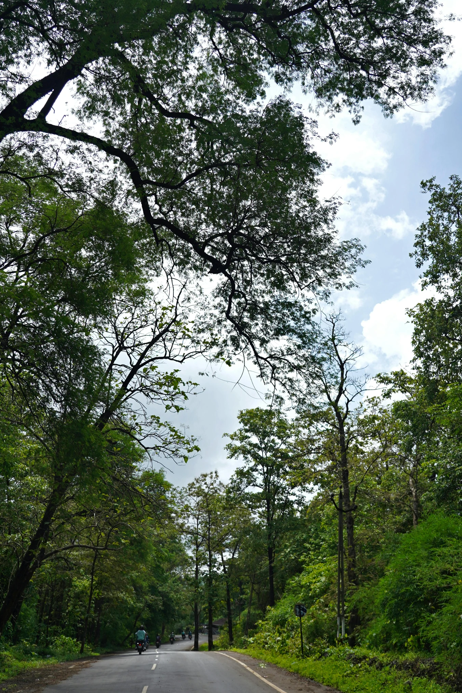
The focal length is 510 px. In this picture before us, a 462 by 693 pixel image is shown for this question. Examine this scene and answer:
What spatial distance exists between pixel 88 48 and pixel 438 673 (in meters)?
11.3

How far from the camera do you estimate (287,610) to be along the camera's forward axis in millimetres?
22714

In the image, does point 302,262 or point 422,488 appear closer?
point 302,262

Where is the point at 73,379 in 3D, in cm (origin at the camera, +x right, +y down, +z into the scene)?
(-204, 42, 661)

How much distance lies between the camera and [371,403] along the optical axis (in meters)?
18.1

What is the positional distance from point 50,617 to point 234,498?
1324 centimetres

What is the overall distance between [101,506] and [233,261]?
360 inches

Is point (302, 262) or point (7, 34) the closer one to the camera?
point (7, 34)

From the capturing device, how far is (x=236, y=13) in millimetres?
7325

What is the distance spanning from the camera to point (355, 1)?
7.36 metres

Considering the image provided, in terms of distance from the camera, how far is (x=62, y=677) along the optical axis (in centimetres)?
1404

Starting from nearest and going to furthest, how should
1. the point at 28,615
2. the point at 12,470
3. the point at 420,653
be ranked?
the point at 420,653 → the point at 12,470 → the point at 28,615

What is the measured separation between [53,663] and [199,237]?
18.1 meters

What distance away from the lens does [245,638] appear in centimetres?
2689

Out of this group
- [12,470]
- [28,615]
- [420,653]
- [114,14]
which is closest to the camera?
[114,14]

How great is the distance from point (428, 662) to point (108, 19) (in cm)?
1177

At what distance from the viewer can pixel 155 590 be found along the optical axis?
168ft

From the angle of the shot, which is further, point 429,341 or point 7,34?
point 429,341

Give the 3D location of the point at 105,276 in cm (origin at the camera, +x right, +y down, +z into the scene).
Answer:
(-207, -116, 842)

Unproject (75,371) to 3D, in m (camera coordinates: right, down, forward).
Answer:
(-2.01, 0.33, 6.59)

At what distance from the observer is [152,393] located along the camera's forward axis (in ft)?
40.2

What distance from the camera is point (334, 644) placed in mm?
15564

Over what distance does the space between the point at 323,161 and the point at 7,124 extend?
4.30m
